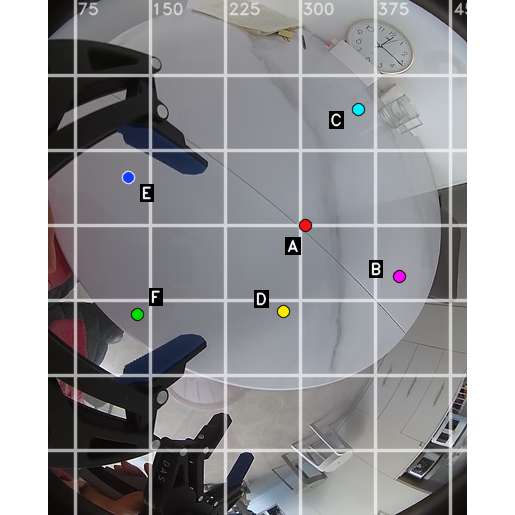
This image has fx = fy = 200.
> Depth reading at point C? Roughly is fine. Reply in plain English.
Point C sits 38 centimetres from the camera.
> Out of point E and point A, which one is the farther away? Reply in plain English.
Out of point E and point A, the one further from the camera is point A.
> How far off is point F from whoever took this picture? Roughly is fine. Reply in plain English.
Measured from the camera, point F is 19 centimetres away.
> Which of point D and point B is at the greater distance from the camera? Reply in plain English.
Of point D and point B, the more distant from the viewpoint is point B.
